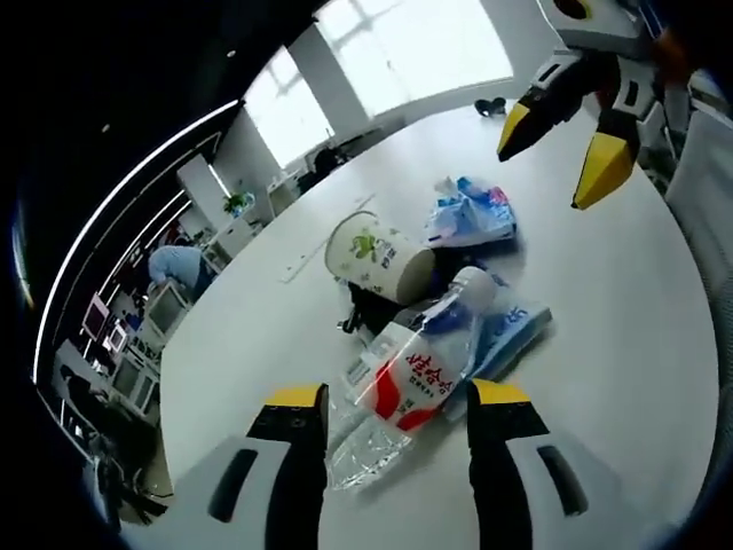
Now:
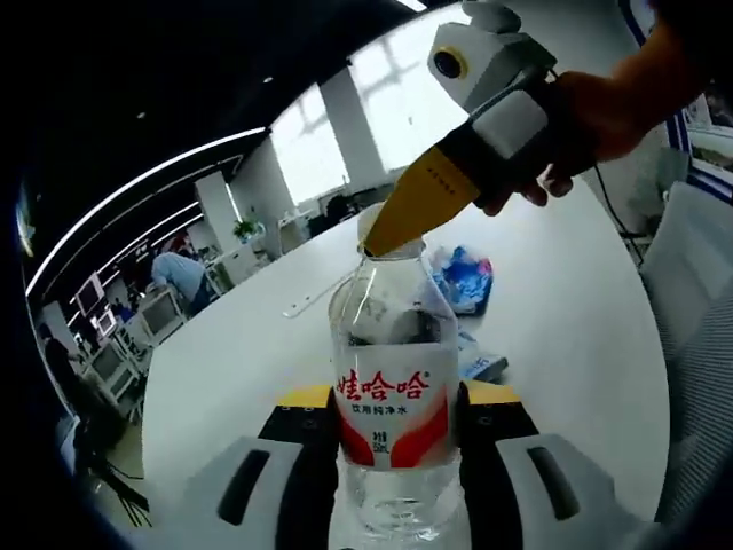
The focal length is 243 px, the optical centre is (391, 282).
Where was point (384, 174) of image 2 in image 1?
[368, 121]
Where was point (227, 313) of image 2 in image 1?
[227, 292]
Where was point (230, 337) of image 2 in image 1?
[231, 316]
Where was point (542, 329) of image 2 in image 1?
[577, 261]
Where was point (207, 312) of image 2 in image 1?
[207, 294]
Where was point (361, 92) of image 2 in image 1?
[332, 45]
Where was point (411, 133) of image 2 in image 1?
[392, 77]
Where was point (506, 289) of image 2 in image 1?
[531, 219]
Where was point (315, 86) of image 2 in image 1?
[283, 48]
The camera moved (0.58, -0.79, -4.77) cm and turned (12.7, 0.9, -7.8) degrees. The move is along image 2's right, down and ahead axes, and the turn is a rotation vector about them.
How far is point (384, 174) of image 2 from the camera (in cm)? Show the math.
Match in image 1: (368, 121)
Lens distortion: too large to triangulate
Estimated depth ≈ 285.6 cm
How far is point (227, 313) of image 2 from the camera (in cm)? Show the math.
Match in image 1: (227, 292)
Lens distortion: too large to triangulate
Estimated depth ≈ 59.8 cm
